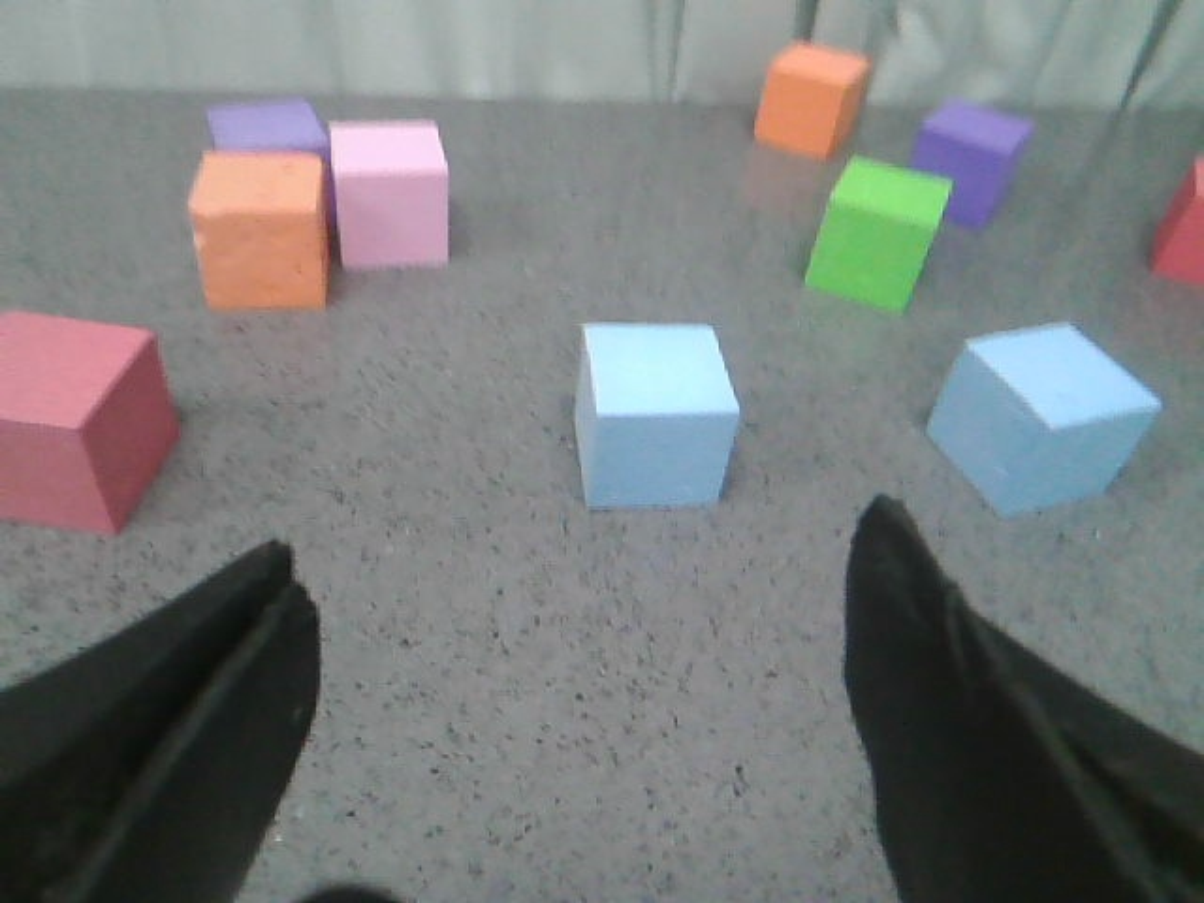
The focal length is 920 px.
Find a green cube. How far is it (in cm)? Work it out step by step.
Position in the image: (885, 211)
Edge pixels: (857, 300), (898, 167)
Size in pixels = √((898 - 857)² + (300 - 167)²) = 139 px
Physical size ≈ 8.1 cm
Distance = focal length × physical size / size in pixels = 920 × 8.1 / 139 = 53.6 cm
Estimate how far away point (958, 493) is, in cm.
43.0
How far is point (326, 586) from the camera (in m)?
0.361
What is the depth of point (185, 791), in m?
0.079
